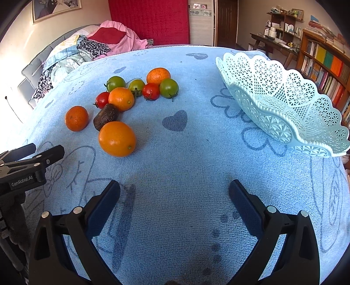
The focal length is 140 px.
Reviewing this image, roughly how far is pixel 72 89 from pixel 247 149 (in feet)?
1.39

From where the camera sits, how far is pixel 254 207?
2.57 inches

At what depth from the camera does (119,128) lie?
4.84 inches

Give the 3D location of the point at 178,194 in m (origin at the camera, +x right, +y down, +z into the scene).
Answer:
(0.005, 0.044, 0.112)

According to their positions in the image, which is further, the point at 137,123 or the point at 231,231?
the point at 137,123

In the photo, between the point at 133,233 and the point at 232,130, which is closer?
the point at 133,233

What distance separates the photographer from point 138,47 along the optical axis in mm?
1522

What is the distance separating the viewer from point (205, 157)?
13.2cm

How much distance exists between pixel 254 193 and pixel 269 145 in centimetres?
6.3

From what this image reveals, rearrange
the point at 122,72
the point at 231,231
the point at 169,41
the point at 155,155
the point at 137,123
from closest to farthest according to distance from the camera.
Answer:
the point at 231,231 → the point at 155,155 → the point at 137,123 → the point at 122,72 → the point at 169,41

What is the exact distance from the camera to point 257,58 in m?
0.17

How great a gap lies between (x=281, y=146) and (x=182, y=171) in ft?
0.40

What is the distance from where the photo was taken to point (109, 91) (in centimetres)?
20.4

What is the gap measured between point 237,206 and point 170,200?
5.6 cm

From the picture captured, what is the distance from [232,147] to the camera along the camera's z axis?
0.440 ft

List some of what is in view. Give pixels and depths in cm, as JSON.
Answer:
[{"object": "orange", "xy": [117, 138], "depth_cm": 11.9}, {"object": "basket", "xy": [284, 105], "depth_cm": 16.3}]

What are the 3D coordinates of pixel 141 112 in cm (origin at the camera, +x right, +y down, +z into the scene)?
(-4.5, -4.4, 18.2)

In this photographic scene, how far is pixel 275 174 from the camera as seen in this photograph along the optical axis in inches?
4.20
